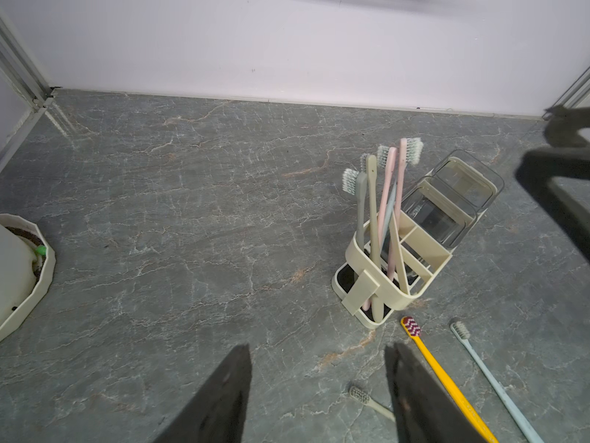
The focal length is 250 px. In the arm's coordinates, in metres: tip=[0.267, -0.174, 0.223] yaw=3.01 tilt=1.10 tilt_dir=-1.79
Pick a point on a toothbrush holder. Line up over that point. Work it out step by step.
Toothbrush holder: pixel (390, 277)
Going straight down, the gripper lands at: (282, 391)
Offset right in the image ≈ 0.094 m
Offset up in the image ≈ 0.084 m
Image right, in the arm's axes = (cos(yaw), sin(yaw)) = (cos(3.01), sin(3.01)) = (-0.991, 0.131)
Image up, in the arm's axes = (-sin(yaw), cos(yaw)) = (-0.131, -0.991)
Move = offset right × image right + offset up × image up = 0.094 × (-0.991, 0.131) + 0.084 × (-0.131, -0.991) = (-0.104, -0.071) m
New position = tip + move = (0.267, -0.174) + (-0.104, -0.071) = (0.163, -0.245) m
Distance to move = √((-0.104)² + (-0.071)²) = 0.126 m
Already lined up (within 0.02 m)? 0.126 ≥ 0.02, so no
